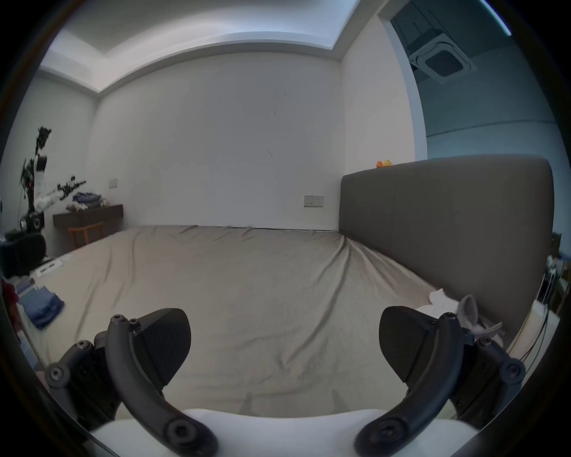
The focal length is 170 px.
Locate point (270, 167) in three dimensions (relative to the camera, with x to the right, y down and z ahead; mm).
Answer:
(-130, -523, 1370)

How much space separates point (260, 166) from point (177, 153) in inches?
31.12

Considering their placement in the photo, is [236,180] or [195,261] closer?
[195,261]

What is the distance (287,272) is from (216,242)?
0.565m

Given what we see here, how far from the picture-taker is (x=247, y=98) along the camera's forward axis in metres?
1.214

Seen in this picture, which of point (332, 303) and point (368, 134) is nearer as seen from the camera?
point (332, 303)

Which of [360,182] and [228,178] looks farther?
[228,178]

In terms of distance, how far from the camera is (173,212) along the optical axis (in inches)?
52.94

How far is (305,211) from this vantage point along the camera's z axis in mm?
1477

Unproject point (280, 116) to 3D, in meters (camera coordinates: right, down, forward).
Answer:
(-0.043, -0.995, 1.283)

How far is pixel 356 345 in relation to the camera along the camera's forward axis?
0.292 metres

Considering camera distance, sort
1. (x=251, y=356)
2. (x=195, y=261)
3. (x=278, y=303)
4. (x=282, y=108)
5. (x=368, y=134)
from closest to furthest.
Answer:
1. (x=251, y=356)
2. (x=278, y=303)
3. (x=195, y=261)
4. (x=368, y=134)
5. (x=282, y=108)

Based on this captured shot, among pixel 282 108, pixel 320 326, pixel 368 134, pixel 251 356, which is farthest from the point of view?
pixel 282 108

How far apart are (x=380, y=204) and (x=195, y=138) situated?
1.549 metres

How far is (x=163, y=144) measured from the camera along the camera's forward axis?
3.937 ft

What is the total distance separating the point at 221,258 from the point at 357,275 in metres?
0.613

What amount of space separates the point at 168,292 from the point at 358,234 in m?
1.137

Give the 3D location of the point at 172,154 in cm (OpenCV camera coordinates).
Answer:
(-104.2, -68.5, 123.7)

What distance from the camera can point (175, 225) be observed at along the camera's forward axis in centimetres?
133.4

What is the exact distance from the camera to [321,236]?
4.162 feet

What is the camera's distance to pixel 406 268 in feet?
2.109

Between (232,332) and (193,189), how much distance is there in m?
1.350

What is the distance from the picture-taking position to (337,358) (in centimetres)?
26.2
